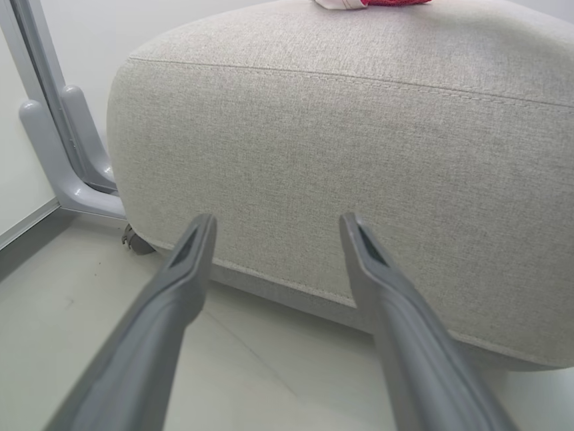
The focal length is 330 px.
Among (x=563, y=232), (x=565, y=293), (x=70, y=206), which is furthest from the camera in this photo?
(x=70, y=206)

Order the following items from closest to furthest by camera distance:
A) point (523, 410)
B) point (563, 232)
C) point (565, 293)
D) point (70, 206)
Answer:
point (563, 232) < point (565, 293) < point (523, 410) < point (70, 206)

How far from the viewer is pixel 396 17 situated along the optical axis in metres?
0.294

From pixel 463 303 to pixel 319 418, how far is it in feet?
0.691

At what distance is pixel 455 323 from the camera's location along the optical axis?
0.977 ft

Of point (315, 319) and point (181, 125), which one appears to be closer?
point (181, 125)

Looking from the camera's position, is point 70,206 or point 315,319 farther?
point 70,206

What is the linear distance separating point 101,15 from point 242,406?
66.5 cm

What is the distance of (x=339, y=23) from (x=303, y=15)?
5.0 centimetres

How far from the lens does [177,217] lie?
0.364 metres

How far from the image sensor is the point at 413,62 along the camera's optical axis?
239mm

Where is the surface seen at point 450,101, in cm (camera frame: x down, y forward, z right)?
(-8.0, 22.3, 11.5)

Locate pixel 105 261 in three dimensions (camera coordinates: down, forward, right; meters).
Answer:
(0.078, 0.548, -0.304)

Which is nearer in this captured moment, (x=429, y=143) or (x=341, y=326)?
(x=429, y=143)

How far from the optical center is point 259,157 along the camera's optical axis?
281 millimetres

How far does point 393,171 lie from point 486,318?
0.157m

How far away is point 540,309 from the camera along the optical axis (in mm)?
257

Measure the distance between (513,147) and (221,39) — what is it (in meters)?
0.259

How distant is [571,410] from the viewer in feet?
1.182

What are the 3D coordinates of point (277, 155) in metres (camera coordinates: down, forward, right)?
(-0.051, 0.273, -0.007)

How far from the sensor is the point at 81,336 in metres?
0.443

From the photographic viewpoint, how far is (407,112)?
23.1cm

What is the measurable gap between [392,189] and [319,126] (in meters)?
0.075
